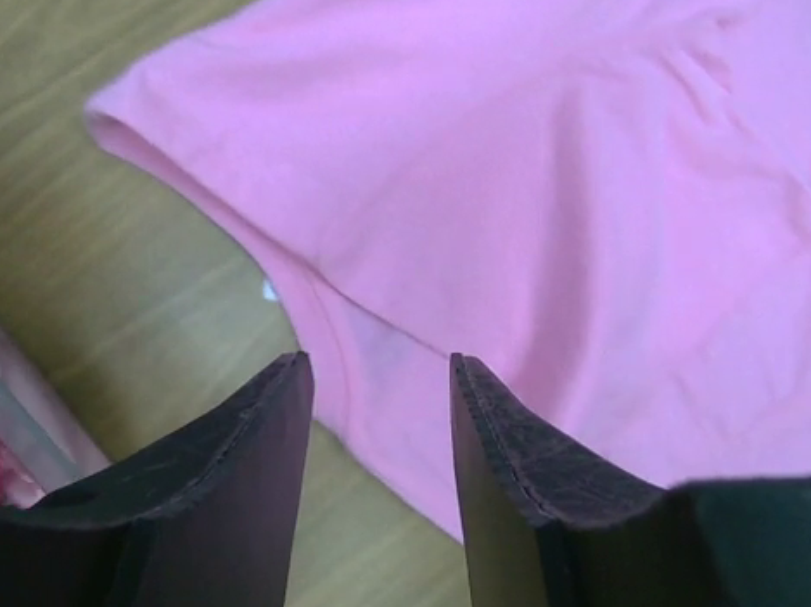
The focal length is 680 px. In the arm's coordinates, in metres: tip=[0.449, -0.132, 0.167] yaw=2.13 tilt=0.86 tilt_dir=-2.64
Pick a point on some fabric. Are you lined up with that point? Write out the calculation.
Fabric: at (602, 134)
Spot straight below the gripper: (369, 317)
Offset right in the image ≈ 0.106 m
Offset up in the image ≈ 0.082 m
Image right, in the arm's axes = (cos(yaw), sin(yaw)) = (cos(2.13), sin(2.13)) = (-0.531, 0.848)
Image up, in the arm's axes = (-sin(yaw), cos(yaw)) = (-0.848, -0.531)
Move = offset right × image right + offset up × image up = 0.106 × (-0.531, 0.848) + 0.082 × (-0.848, -0.531) = (-0.126, 0.046) m
Goal = tip + move = (0.449, -0.132) + (-0.126, 0.046) = (0.323, -0.086) m
Length of the move = √((-0.126)² + 0.046²) = 0.134 m
Lined up (within 0.02 m)? 0.134 ≥ 0.02, so no
